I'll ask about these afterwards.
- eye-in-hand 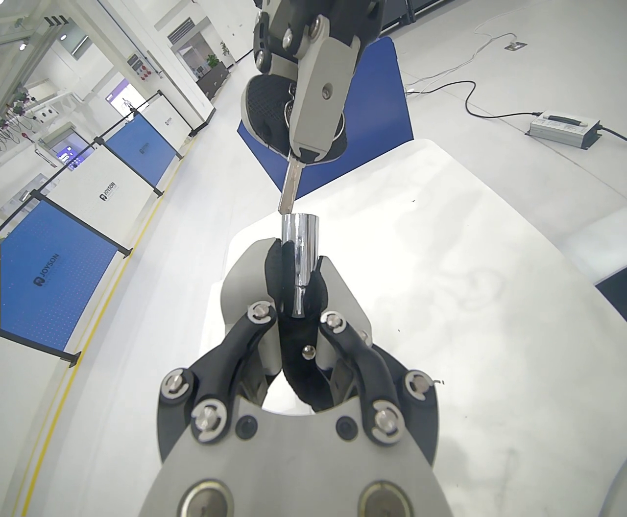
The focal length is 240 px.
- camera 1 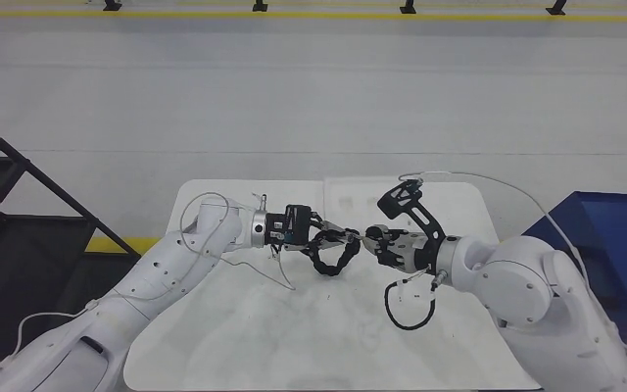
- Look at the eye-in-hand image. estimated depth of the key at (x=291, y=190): 0.12 meters
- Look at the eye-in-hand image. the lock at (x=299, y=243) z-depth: 0.11 meters
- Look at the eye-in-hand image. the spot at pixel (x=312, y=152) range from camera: 0.12 meters
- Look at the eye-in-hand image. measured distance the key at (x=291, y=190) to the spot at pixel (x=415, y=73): 2.77 meters
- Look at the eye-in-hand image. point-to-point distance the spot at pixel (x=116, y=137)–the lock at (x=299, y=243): 4.92 meters
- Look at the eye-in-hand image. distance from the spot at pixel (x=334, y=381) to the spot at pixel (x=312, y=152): 0.10 meters
